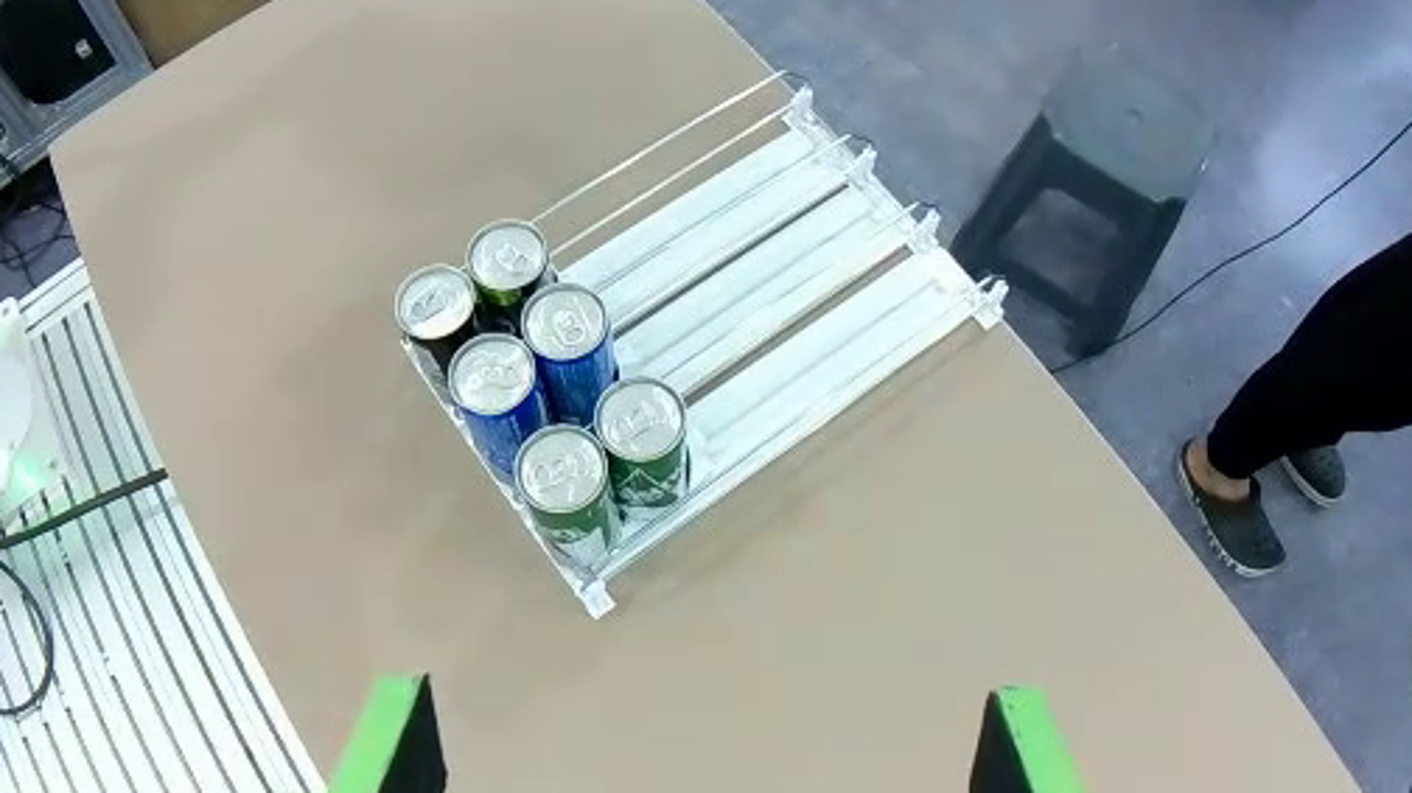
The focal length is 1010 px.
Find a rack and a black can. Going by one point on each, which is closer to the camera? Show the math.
Rack: at (783, 287), depth: about 74.9 cm
Black can: at (432, 301), depth: about 61.2 cm
Depths: 61.2 < 74.9
Closer: black can
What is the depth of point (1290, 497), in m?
1.649
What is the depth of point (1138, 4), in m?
2.036
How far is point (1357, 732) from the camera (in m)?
1.487
